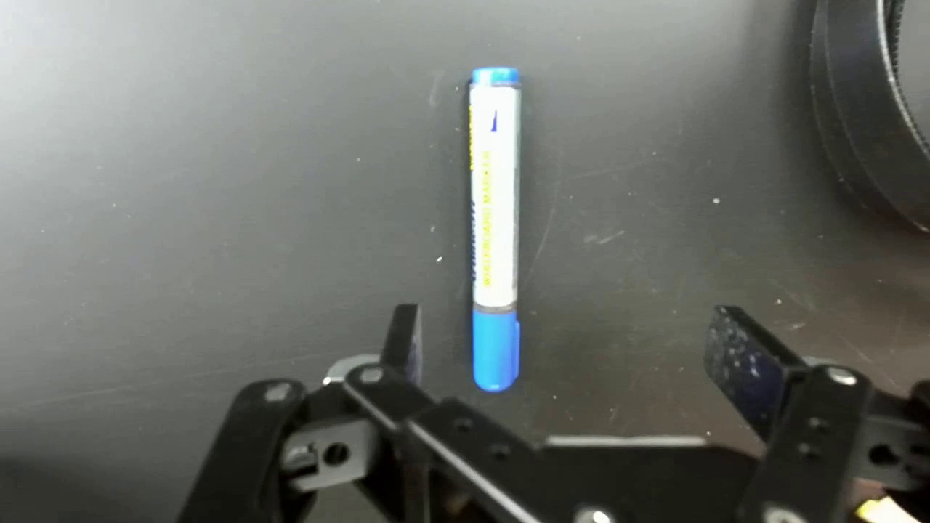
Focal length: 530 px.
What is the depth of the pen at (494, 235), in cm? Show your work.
Physical size ≈ 13.0 cm
Edges: (494, 67), (494, 391)
Apparent size = 391 − 67 = 324 px
Depth = focal length × physical size ÷ apparent size = 530 × 13.0 ÷ 324 = 21.3 cm
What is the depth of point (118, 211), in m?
0.202
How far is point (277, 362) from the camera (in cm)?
22.5
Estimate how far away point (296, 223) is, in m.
0.211
